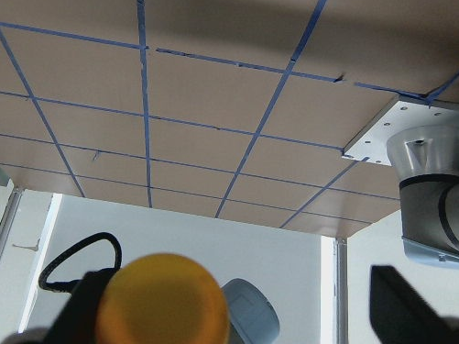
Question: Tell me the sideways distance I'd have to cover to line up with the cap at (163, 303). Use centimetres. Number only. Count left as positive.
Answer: 2.4

